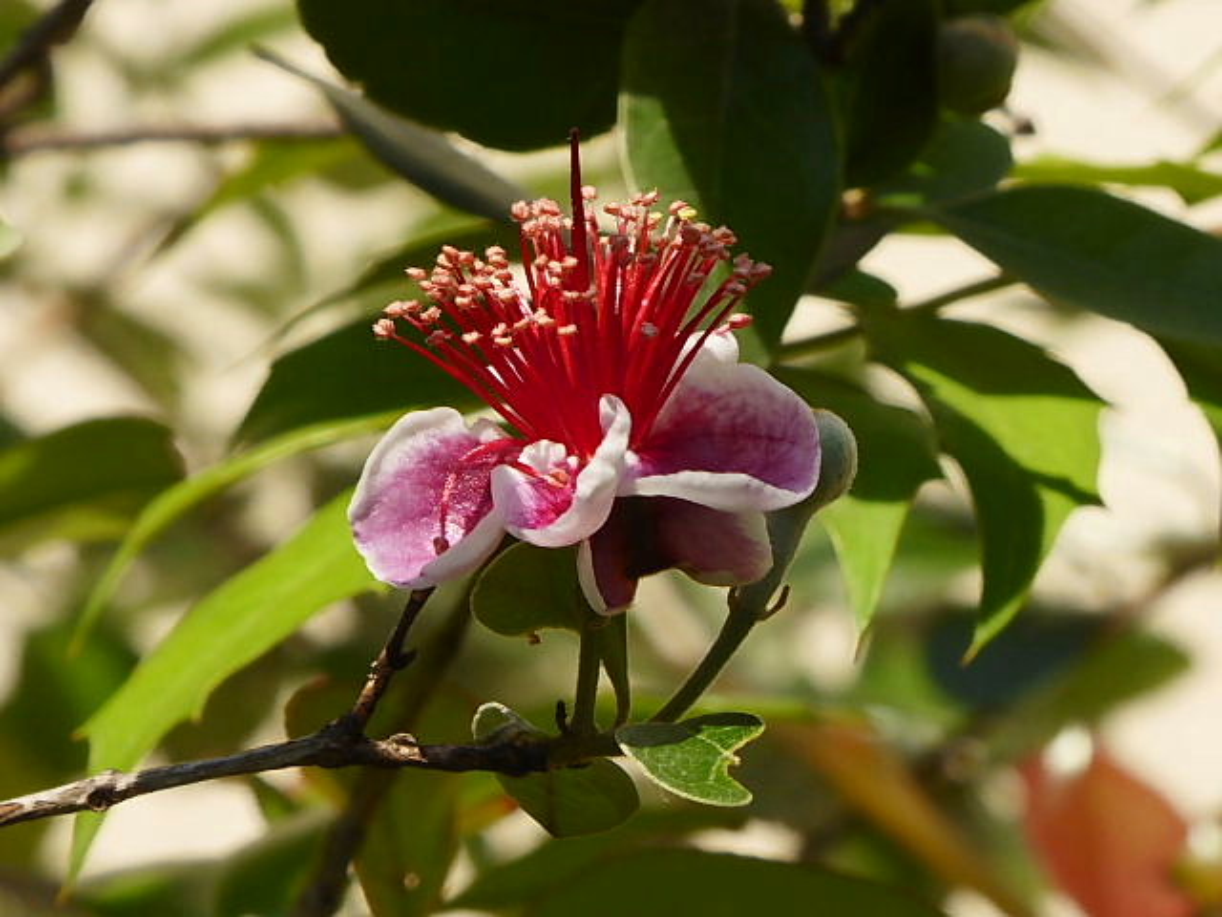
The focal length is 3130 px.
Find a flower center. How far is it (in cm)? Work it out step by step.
Pixel: (577, 314)
Edges: (382, 337), (768, 268)
Size in the image = √((768 − 382)² + (337 − 268)²) = 392 px
Actual size ≈ 3.4 cm
Depth = focal length × actual size ÷ size in the image = 3130 × 3.4 ÷ 392 = 27.1 cm
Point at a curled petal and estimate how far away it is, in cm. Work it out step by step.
Pixel: (728, 440)
Edges: (636, 451), (818, 432)
Size in the image = √((818 − 636)² + (451 − 432)²) = 183 px
Actual size ≈ 1.5 cm
Depth = focal length × actual size ÷ size in the image = 3130 × 1.5 ÷ 183 = 25.7 cm
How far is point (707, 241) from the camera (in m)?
0.268
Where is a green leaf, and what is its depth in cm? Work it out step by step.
Pixel: (226, 642)
Edges: (73, 853), (348, 497)
Size in the image = √((348 − 73)² + (853 − 497)²) = 450 px
Actual size ≈ 4.5 cm
Depth = focal length × actual size ÷ size in the image = 3130 × 4.5 ÷ 450 = 31.3 cm
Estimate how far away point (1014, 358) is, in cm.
31.7
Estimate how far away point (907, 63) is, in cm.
31.3
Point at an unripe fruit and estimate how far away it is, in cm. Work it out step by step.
Pixel: (974, 62)
Edges: (965, 113), (984, 14)
Size in the image = √((984 − 965)² + (113 − 14)²) = 101 px
Actual size ≈ 1.0 cm
Depth = focal length × actual size ÷ size in the image = 3130 × 1.0 ÷ 101 = 31.0 cm
